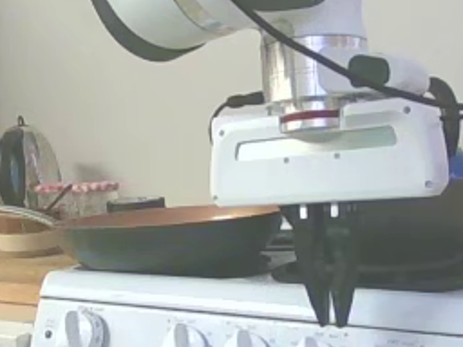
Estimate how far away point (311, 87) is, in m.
0.533
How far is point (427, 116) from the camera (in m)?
0.514
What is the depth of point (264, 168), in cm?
58.4
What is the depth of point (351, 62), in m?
0.523
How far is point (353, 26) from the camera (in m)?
0.543
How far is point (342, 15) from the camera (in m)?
0.540
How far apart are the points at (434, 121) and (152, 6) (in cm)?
22.1
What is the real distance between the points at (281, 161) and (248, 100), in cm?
6.7
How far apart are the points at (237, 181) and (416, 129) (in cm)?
16.1
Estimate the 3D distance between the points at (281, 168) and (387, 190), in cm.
9.2
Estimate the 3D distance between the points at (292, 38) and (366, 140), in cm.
9.8
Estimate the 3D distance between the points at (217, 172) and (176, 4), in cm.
15.6
